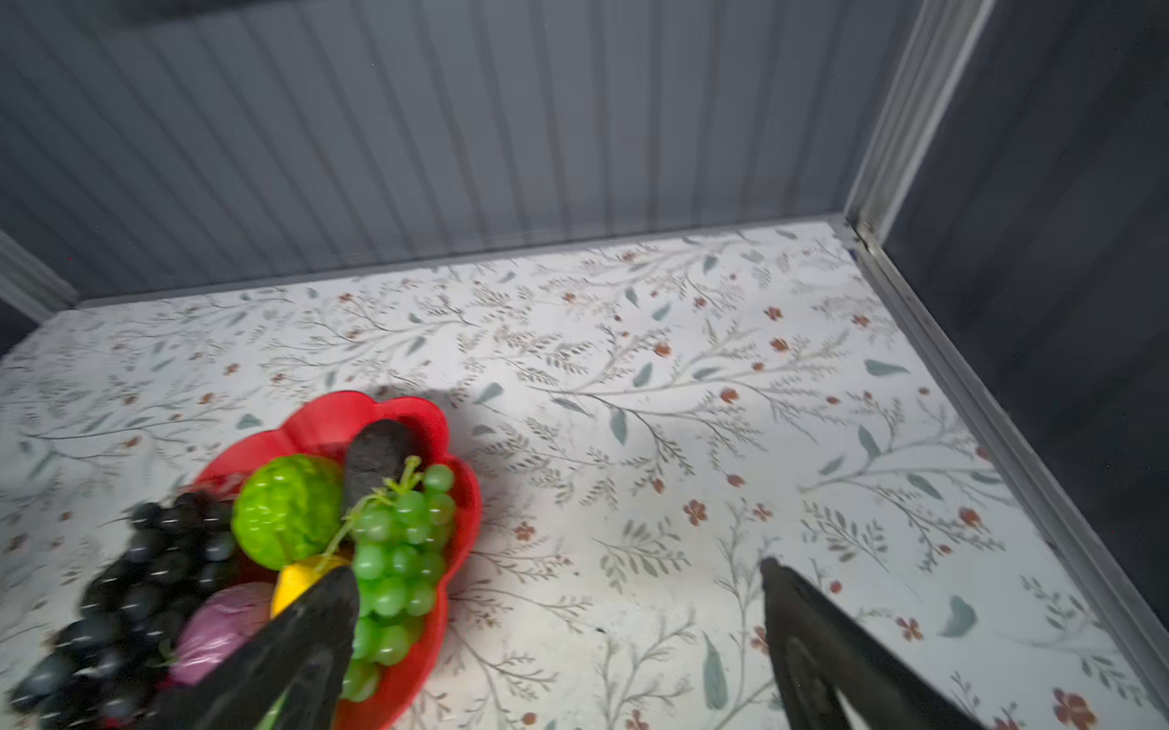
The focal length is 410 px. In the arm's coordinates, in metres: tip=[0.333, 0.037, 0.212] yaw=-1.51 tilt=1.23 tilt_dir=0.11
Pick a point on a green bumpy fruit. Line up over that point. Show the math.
Green bumpy fruit: at (286, 518)
Going straight down, the gripper lands at: (607, 697)
Offset right in the image ≈ -0.214 m
Offset up in the image ≈ 0.093 m
Image right, in the arm's axes = (cos(yaw), sin(yaw)) = (cos(-1.51), sin(-1.51)) = (0.061, -0.998)
Image up, in the arm's axes = (-sin(yaw), cos(yaw)) = (0.998, 0.061)
Move = offset right × image right + offset up × image up = -0.214 × (0.061, -0.998) + 0.093 × (0.998, 0.061) = (0.080, 0.219) m
Goal = tip + move = (0.333, 0.037) + (0.080, 0.219) = (0.413, 0.256) m
Distance to move = √(0.080² + 0.219²) = 0.233 m
Lined up already (within 0.02 m)? 0.233 ≥ 0.02, so no
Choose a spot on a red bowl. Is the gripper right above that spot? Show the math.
Red bowl: at (322, 427)
Going straight down, the gripper lands at: (607, 697)
Offset right in the image ≈ -0.233 m
Offset up in the image ≈ 0.177 m
Image right, in the arm's axes = (cos(yaw), sin(yaw)) = (cos(-1.51), sin(-1.51)) = (0.061, -0.998)
Image up, in the arm's axes = (-sin(yaw), cos(yaw)) = (0.998, 0.061)
Move = offset right × image right + offset up × image up = -0.233 × (0.061, -0.998) + 0.177 × (0.998, 0.061) = (0.162, 0.243) m
Goal = tip + move = (0.333, 0.037) + (0.162, 0.243) = (0.495, 0.280) m
Distance to move = √(0.162² + 0.243²) = 0.292 m
Lined up (within 0.02 m)? 0.292 ≥ 0.02, so no
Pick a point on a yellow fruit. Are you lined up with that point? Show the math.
Yellow fruit: at (302, 569)
Going straight down, the gripper lands at: (607, 697)
Offset right in the image ≈ -0.190 m
Offset up in the image ≈ 0.061 m
Image right, in the arm's axes = (cos(yaw), sin(yaw)) = (cos(-1.51), sin(-1.51)) = (0.061, -0.998)
Image up, in the arm's axes = (-sin(yaw), cos(yaw)) = (0.998, 0.061)
Move = offset right × image right + offset up × image up = -0.190 × (0.061, -0.998) + 0.061 × (0.998, 0.061) = (0.049, 0.193) m
Goal = tip + move = (0.333, 0.037) + (0.049, 0.193) = (0.382, 0.230) m
Distance to move = √(0.049² + 0.193²) = 0.199 m
Lined up (within 0.02 m)? 0.199 ≥ 0.02, so no
